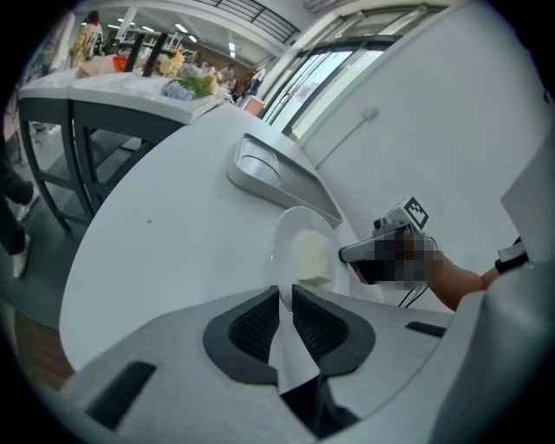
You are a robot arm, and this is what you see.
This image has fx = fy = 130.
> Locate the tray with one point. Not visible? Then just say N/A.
[278, 173]
